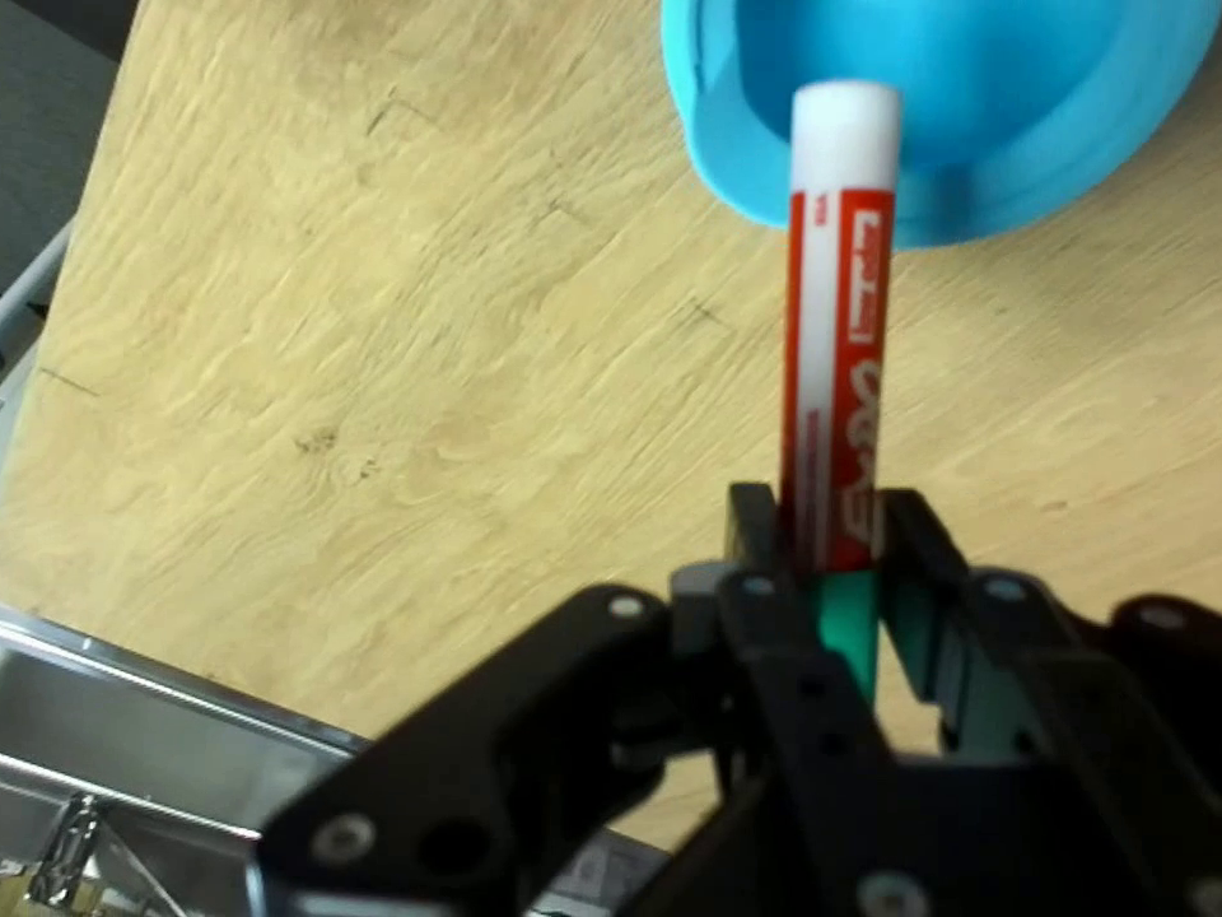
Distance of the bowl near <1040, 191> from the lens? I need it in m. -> 0.187 m.
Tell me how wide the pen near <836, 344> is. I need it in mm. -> 16 mm.
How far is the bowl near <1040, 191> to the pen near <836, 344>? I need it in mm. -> 69 mm.
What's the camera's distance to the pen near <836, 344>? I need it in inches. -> 6.0 in.
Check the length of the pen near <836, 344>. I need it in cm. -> 7.9 cm.
